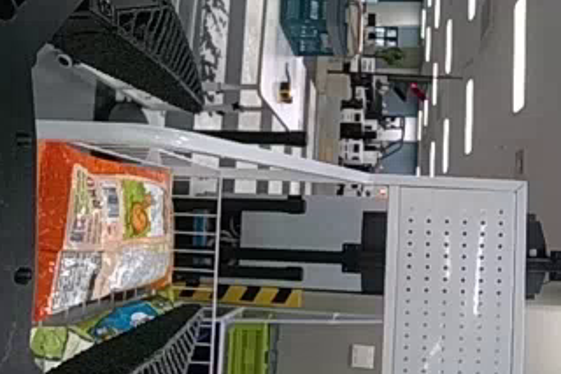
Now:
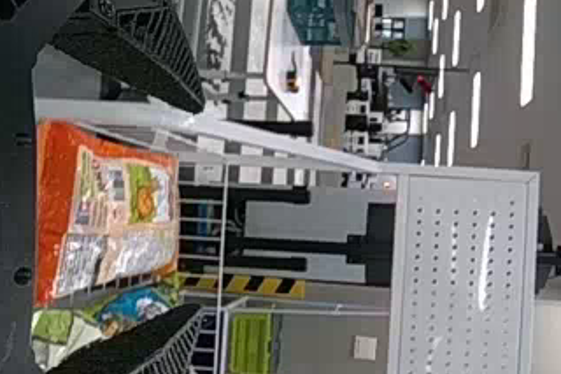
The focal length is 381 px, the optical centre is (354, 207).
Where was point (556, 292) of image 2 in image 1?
[549, 297]
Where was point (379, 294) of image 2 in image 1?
[374, 302]
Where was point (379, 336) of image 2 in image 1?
[377, 344]
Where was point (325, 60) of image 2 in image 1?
[319, 70]
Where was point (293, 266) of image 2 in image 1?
[289, 275]
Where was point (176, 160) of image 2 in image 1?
[170, 174]
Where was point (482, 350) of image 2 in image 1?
[476, 357]
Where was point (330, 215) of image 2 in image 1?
[325, 223]
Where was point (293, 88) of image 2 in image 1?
[287, 99]
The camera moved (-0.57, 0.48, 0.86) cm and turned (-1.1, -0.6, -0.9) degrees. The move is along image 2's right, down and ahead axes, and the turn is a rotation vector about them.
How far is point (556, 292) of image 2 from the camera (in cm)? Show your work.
Same point in image 1: (549, 297)
Lens distortion: small
Corrected for the turn = (549, 297) rotated by (1.1, 0.6, 0.9) degrees = (552, 293)
Disparity in x = 552 - 556 = -4 px, too small to triangulate
Estimated depth: about 235.3 cm
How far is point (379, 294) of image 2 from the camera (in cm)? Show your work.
Same point in image 1: (374, 302)
Lens distortion: small
Corrected for the turn = (374, 302) rotated by (1.1, 0.6, 0.9) degrees = (376, 295)
Disparity in x = 376 - 379 = -3 px, too small to triangulate
Estimated depth: about 218.6 cm
